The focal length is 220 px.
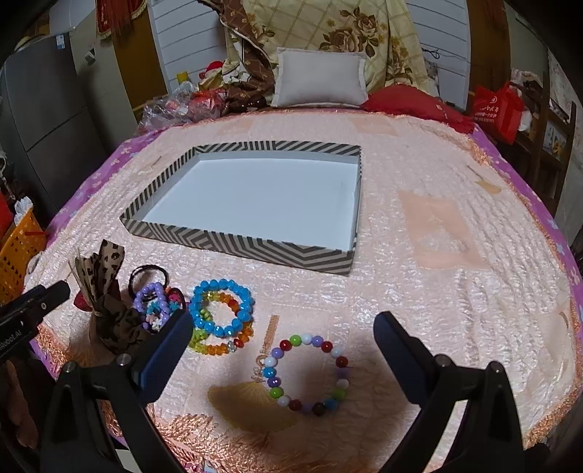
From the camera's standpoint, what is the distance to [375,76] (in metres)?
0.73

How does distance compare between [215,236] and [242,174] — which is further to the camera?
[242,174]

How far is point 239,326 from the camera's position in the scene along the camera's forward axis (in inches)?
7.00

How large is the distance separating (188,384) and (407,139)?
0.58 m

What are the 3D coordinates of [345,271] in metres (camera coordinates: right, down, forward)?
(0.060, 0.022, 0.205)

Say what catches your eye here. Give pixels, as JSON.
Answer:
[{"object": "multicolour bead bracelet", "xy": [310, 375]}]

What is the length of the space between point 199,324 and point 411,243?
0.24 metres

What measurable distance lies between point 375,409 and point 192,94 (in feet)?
4.01

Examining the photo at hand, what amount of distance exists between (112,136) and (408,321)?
2.03 metres

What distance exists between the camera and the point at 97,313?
6.40 inches

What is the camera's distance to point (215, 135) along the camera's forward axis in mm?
549

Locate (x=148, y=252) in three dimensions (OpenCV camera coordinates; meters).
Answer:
(-0.183, 0.005, 0.269)

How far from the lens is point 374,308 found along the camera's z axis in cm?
18.4

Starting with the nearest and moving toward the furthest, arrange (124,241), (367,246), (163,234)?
1. (367,246)
2. (163,234)
3. (124,241)

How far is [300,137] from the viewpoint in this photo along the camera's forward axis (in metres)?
0.45

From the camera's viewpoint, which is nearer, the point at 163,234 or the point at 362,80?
the point at 163,234

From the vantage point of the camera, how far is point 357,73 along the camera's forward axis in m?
0.72

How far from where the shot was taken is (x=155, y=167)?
478mm
